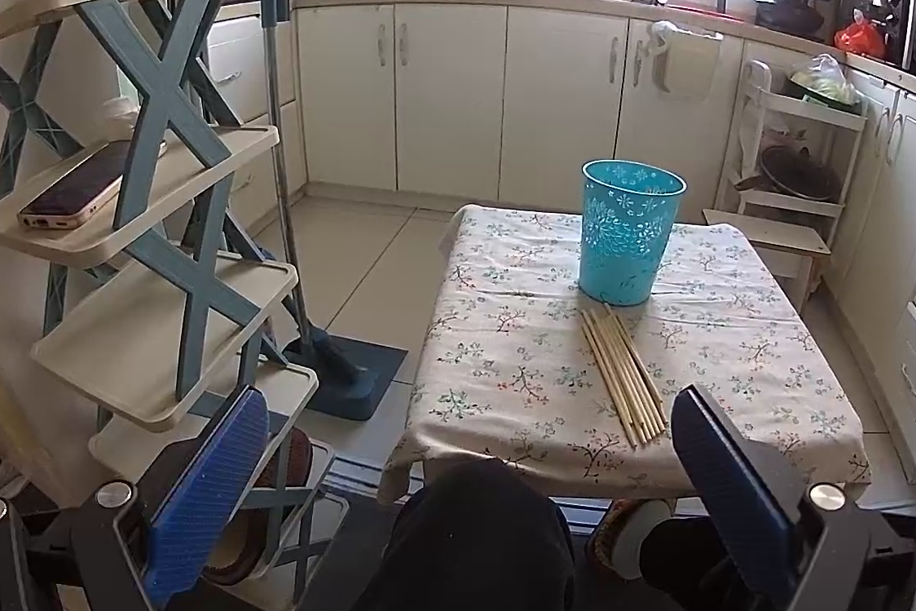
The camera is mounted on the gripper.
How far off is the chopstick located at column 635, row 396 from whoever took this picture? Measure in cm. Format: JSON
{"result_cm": 48.7}
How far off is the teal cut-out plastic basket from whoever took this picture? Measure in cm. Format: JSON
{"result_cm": 55.6}
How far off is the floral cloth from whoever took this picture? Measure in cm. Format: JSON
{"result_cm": 50.6}
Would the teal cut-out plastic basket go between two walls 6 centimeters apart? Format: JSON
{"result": false}
